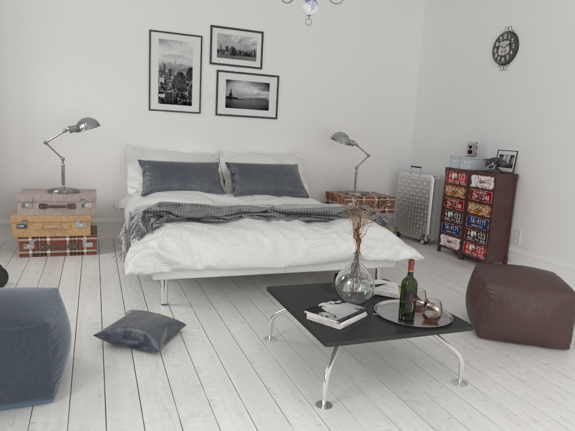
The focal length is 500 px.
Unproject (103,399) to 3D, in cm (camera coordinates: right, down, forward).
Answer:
(-81, 81, 219)

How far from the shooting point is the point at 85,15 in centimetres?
487

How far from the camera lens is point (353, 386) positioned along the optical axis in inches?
95.7

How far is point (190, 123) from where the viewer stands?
5405 millimetres

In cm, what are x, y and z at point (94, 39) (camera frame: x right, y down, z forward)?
(-192, -174, 493)

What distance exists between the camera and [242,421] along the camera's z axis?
2.08 meters

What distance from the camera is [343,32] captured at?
586 cm

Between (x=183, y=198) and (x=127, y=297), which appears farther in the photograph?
(x=183, y=198)

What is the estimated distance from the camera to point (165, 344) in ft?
9.01

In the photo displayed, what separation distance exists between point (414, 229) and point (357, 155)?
1146mm

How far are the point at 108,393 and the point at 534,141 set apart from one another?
4214 millimetres

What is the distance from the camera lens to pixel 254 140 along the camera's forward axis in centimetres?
570

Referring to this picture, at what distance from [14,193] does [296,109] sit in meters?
3.12

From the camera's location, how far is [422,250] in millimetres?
5529

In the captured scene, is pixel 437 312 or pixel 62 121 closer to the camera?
pixel 437 312

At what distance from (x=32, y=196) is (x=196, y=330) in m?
2.30

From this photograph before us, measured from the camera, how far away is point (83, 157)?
5081 mm

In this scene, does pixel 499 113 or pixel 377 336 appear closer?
pixel 377 336

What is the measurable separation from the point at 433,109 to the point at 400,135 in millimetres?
540

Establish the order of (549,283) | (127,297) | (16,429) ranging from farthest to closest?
(127,297)
(549,283)
(16,429)

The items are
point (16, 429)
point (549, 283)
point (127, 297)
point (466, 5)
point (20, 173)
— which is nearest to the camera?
point (16, 429)

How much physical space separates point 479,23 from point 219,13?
2770mm

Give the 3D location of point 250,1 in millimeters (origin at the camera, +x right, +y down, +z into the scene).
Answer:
(-400, -2323, 5415)
